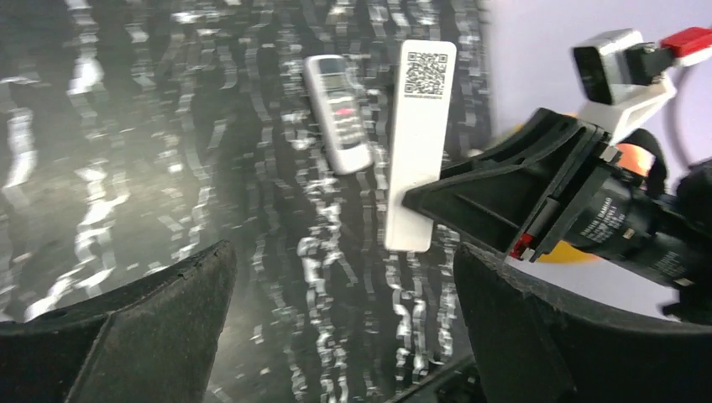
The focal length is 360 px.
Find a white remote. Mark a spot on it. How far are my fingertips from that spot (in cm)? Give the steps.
Where the fingertips would meet: pixel (343, 248), depth ≈ 14.9 cm
White remote: pixel (426, 66), depth ≈ 23.0 cm
Ahead = object depth - fingertip depth = 23.0 - 14.9 = 8.1 cm
Right of the fingertips ≈ 5.1 cm
Down from the fingertips ≈ -10.6 cm
Straight-line distance = sqrt(ahead^2 + right^2 + down^2) = sqrt(8.1^2 + 5.1^2 + (-10.6)^2) = 14.3 cm
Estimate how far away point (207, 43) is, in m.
0.319
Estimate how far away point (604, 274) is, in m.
0.695
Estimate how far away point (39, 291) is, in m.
0.224
